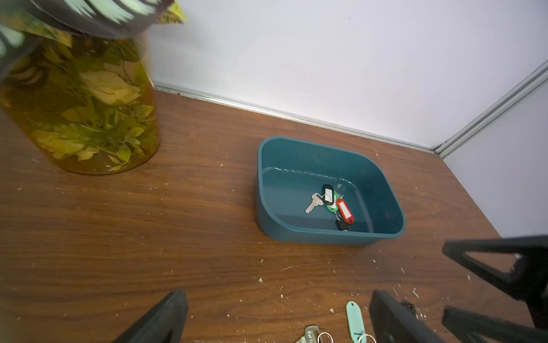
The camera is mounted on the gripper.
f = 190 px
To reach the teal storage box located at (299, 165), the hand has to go right.
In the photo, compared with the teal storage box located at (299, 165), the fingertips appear lower.
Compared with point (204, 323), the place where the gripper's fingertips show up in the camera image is higher.
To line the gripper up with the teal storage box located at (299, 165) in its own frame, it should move 5.0 centimeters to the right and 4.9 centimeters down.
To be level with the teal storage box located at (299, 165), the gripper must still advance 28.9 centimeters.
